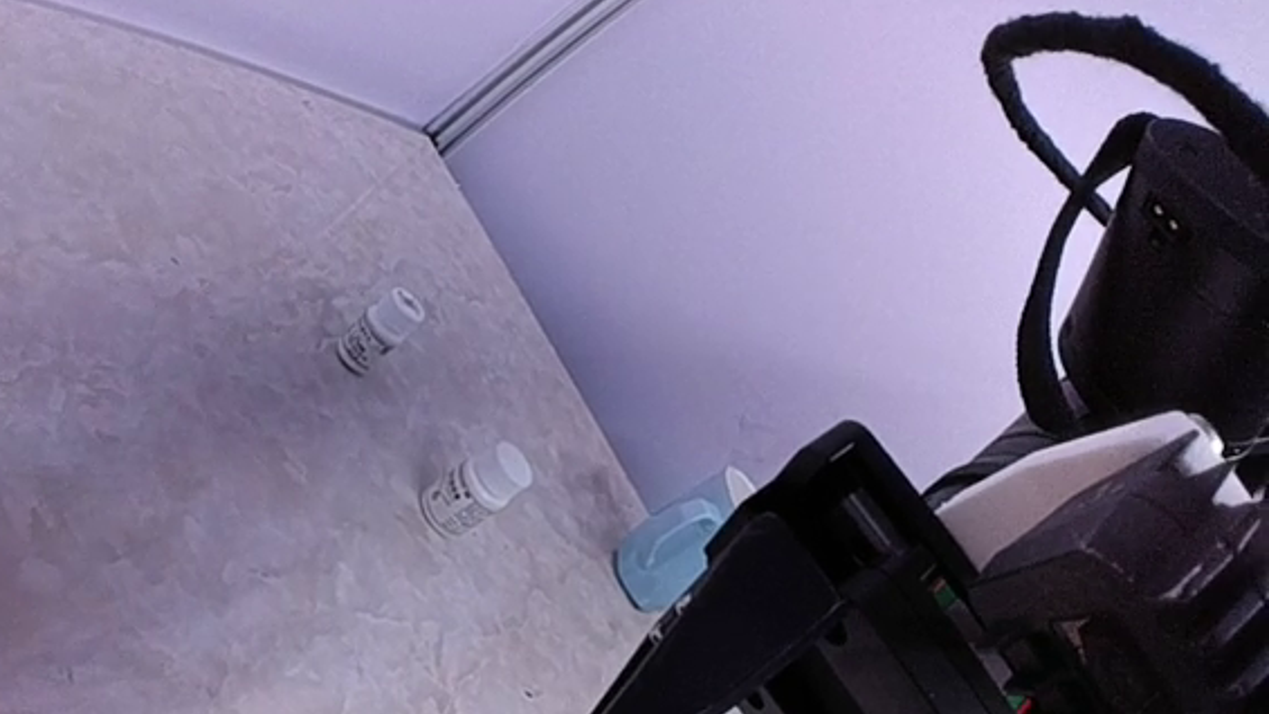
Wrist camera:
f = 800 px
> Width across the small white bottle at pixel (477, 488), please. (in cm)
3.3
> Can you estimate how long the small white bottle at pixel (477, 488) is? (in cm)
6.6
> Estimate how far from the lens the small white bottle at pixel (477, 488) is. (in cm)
43.3
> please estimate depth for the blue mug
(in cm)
57.0
